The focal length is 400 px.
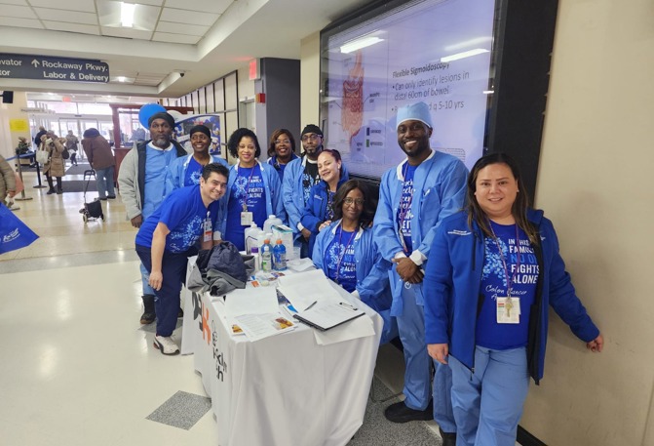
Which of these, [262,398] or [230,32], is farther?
[230,32]

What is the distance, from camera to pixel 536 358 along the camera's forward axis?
150cm

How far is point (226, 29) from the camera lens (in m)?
4.67

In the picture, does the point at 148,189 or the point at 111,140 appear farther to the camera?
the point at 111,140

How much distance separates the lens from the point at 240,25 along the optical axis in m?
4.21

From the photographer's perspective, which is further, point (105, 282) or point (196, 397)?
point (105, 282)

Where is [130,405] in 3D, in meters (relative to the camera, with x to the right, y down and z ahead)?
(-1.09, 1.01, 2.24)

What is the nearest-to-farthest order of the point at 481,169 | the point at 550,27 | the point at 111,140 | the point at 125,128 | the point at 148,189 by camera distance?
the point at 481,169, the point at 550,27, the point at 148,189, the point at 125,128, the point at 111,140

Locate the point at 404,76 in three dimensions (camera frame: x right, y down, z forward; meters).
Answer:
(0.53, -1.00, 2.75)

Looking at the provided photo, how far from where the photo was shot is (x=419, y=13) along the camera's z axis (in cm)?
254

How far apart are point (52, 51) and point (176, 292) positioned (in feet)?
16.9

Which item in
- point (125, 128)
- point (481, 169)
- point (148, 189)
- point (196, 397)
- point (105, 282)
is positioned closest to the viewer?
point (481, 169)

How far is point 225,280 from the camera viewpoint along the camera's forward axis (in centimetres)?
194

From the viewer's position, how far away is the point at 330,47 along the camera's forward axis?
370cm

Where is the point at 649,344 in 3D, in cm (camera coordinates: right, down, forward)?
(122, 46, 152)

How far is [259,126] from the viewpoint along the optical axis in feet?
20.4

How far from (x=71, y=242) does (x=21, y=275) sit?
1310 millimetres

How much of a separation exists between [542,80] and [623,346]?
119 centimetres

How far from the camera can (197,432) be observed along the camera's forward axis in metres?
2.02

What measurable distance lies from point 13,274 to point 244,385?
4107 millimetres

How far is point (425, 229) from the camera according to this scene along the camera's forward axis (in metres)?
1.94

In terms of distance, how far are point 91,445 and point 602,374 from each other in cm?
234

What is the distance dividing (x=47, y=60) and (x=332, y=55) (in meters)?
4.98
